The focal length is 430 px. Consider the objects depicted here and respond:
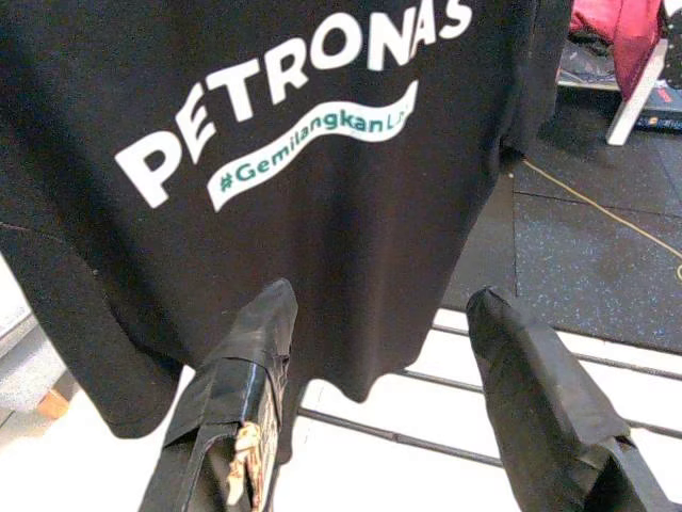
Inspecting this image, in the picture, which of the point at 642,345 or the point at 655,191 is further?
the point at 655,191

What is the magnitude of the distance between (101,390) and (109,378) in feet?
0.040

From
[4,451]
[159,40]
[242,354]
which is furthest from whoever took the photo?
[4,451]

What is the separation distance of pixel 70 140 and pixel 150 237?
6.6 centimetres

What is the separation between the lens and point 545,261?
1008 millimetres

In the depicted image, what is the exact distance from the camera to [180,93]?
0.208 m

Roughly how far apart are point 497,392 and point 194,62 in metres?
0.200

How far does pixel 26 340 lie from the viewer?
0.595 meters

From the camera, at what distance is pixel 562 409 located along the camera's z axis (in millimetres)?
64

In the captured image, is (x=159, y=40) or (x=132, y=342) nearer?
(x=159, y=40)

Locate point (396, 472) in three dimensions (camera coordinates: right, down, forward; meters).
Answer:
(0.091, 0.370, 0.703)

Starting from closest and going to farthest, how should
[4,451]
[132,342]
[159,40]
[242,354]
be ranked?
[242,354] < [159,40] < [132,342] < [4,451]

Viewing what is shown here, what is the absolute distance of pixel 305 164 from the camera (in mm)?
331

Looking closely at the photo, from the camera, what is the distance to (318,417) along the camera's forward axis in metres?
0.766

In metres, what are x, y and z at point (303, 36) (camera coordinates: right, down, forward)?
(-0.022, -0.122, 0.248)

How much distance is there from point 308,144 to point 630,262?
0.990 metres

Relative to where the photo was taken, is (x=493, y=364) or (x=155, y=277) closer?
(x=493, y=364)

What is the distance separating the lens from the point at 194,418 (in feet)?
0.211

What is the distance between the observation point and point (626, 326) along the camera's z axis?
878mm

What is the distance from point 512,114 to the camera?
38.4 cm

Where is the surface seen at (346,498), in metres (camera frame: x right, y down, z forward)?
(0.008, 0.399, 0.675)

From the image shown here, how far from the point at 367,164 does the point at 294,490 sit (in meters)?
0.577
